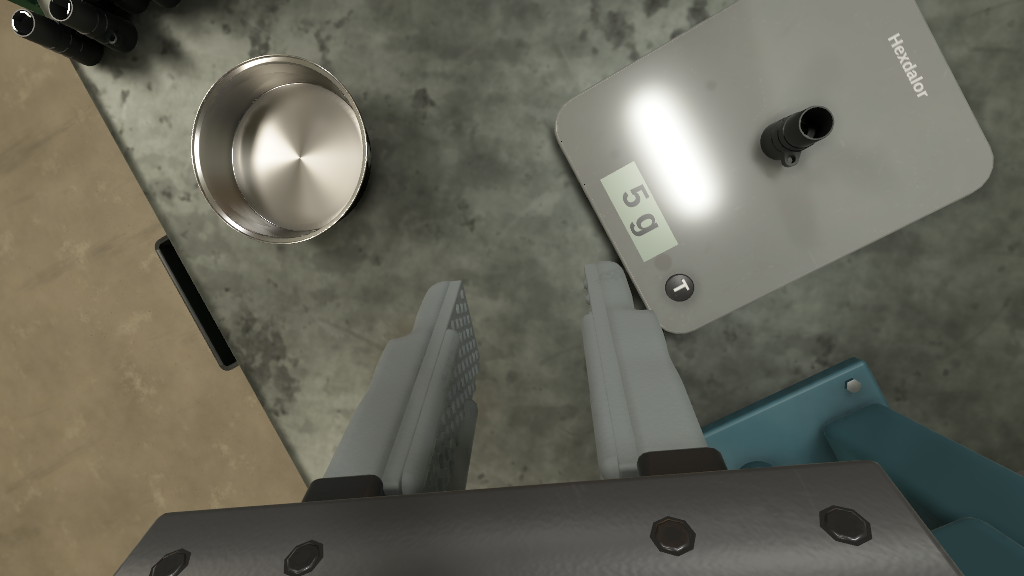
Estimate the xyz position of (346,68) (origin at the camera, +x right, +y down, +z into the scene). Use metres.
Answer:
(-0.116, -0.154, 0.359)

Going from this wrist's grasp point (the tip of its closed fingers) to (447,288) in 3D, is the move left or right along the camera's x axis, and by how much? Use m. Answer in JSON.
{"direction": "left", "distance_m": 0.023}

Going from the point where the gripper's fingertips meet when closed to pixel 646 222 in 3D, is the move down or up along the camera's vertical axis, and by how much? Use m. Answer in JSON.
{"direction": "up", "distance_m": 0.049}

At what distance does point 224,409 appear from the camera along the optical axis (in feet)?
4.180

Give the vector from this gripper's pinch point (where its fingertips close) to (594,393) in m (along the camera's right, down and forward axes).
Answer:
(0.010, 0.012, -0.057)

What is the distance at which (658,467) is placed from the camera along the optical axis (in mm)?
75

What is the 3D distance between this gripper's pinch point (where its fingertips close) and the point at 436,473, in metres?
0.063

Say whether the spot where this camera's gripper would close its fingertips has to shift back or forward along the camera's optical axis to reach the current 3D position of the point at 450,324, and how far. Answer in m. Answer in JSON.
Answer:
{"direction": "back", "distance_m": 0.024}

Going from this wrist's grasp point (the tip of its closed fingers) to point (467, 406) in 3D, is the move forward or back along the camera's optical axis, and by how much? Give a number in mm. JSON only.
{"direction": "back", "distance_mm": 21}

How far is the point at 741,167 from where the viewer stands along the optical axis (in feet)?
1.044

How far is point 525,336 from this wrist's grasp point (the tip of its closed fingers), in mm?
209

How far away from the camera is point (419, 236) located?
1.192 feet

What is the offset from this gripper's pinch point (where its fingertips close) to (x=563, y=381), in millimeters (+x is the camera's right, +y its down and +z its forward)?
(31, 58, 207)

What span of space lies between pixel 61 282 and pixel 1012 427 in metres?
1.757

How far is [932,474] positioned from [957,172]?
182mm

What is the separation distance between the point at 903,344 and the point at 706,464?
345 millimetres

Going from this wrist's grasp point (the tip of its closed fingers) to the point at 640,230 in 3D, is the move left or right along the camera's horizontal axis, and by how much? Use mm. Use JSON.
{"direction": "right", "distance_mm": 77}

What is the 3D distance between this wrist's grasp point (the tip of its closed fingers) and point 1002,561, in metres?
0.195

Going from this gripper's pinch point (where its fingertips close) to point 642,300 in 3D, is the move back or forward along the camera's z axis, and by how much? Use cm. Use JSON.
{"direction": "forward", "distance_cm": 18.2}

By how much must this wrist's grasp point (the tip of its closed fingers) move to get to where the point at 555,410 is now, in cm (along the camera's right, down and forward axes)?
(2.6, 7.9, 21.0)
